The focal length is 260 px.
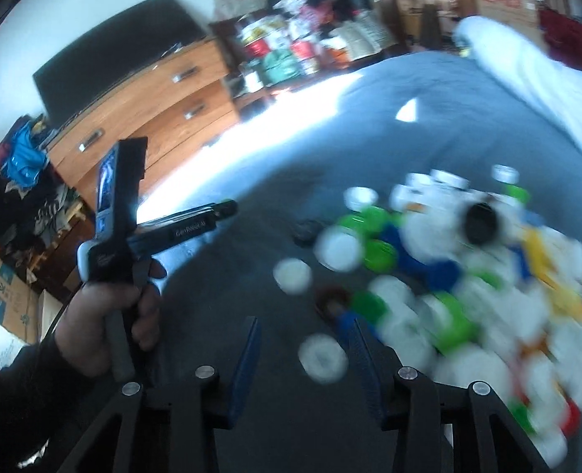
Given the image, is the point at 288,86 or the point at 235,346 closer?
the point at 235,346

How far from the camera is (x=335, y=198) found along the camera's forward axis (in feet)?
0.957

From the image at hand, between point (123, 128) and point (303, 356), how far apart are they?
100.6 centimetres

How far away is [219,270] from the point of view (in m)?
0.264

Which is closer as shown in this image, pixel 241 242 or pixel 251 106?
pixel 241 242

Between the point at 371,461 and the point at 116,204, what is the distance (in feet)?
0.846

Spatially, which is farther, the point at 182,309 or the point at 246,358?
the point at 182,309

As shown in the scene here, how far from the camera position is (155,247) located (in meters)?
0.183

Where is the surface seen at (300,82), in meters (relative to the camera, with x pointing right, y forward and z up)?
(0.039, 1.168, 0.812)

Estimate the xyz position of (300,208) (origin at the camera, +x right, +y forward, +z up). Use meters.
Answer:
(0.010, 0.296, 0.033)

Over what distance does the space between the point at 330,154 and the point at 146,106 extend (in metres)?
0.834

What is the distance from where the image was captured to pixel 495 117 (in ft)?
1.150

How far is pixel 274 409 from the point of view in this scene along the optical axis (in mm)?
152

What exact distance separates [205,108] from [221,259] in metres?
0.983

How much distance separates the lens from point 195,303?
0.797 ft

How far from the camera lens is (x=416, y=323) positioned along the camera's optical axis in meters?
0.149

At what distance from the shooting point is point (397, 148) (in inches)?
13.22
